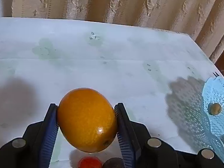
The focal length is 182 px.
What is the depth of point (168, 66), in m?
0.41
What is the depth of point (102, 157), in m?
0.22
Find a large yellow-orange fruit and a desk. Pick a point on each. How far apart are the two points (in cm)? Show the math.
Large yellow-orange fruit: at (87, 120), depth: about 9.8 cm
Desk: at (59, 68), depth: about 33.0 cm
Difference in the image plane: about 5.5 cm
Depth difference = 33.0 - 9.8 = 23.2 cm
Distance = sqrt(difference in the image plane^2 + depth difference^2) = sqrt(5.5^2 + 23.2^2) = 23.8 cm
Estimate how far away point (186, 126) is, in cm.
28.4
